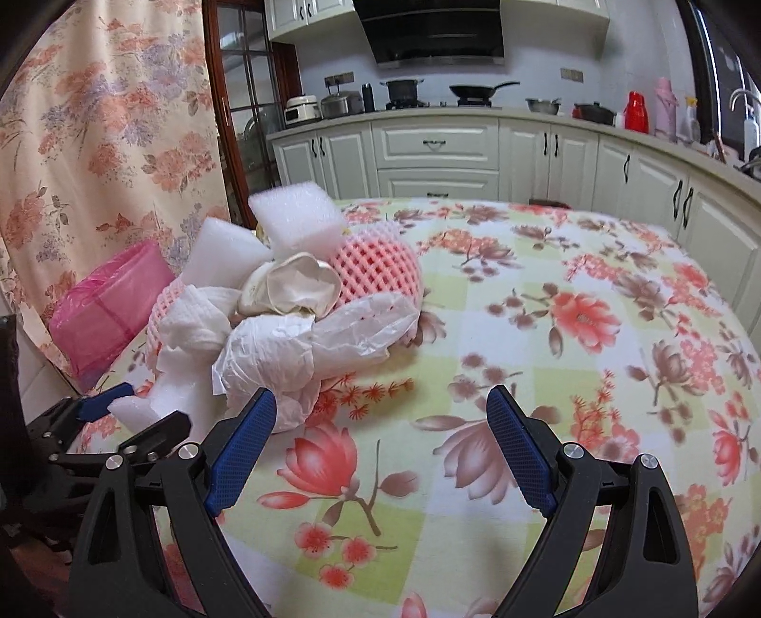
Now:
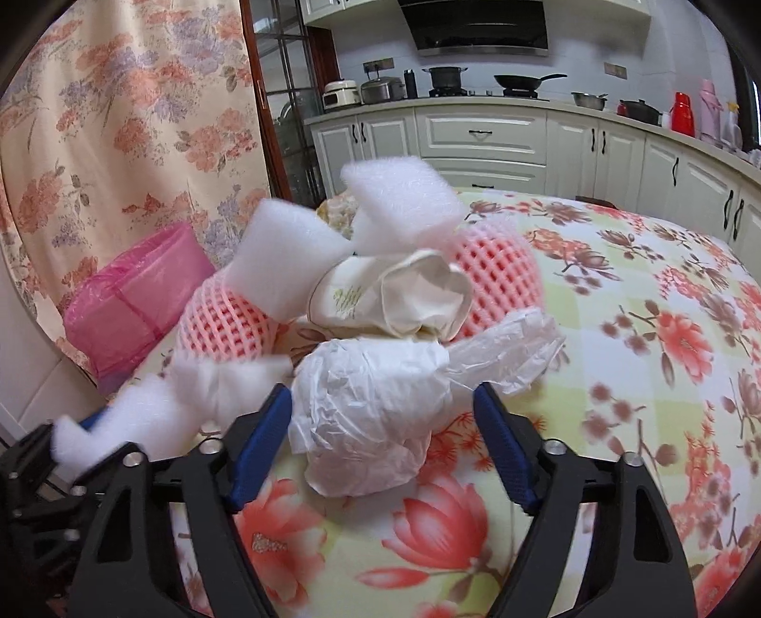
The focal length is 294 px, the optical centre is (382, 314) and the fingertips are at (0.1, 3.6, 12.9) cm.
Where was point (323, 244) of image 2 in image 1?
[249, 253]
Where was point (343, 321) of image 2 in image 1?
[251, 307]
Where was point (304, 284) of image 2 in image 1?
[232, 283]
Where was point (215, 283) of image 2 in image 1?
[169, 288]
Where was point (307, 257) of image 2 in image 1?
[236, 263]
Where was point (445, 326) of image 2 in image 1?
[317, 306]
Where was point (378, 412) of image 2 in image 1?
[255, 362]
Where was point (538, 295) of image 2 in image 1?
[407, 282]
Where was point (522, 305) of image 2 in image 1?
[387, 290]
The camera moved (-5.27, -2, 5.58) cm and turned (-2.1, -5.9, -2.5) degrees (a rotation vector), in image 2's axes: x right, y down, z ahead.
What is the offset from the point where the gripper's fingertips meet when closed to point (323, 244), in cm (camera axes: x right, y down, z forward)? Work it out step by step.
Same point in image 1: (249, 253)
Lens distortion: too large to triangulate
Estimated depth: about 17.5 cm
Right of the camera: about -3.6 cm
Down from the camera: about -4.3 cm
From the fingertips = (right, down, depth) - fingertips = (-3.6, -4.3, 17.5) - (0.1, 3.6, 12.9) = (-3.7, -7.9, 4.6) cm
Between the fingers? no
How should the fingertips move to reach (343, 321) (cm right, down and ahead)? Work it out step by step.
Same point in image 1: (251, 307)
Lens distortion: too large to triangulate
Estimated depth: about 14.6 cm
Right of the camera = (x - centre x) * depth / focal length = (343 - 382) * 14.6 / 294 = -1.9 cm
Down from the camera = (y - centre y) * depth / focal length = (321 - 314) * 14.6 / 294 = 0.3 cm
From the fingertips = (right, down, depth) - fingertips = (-1.9, 0.3, 14.6) - (0.1, 3.6, 12.9) = (-2.0, -3.3, 1.7) cm
Between the fingers? no
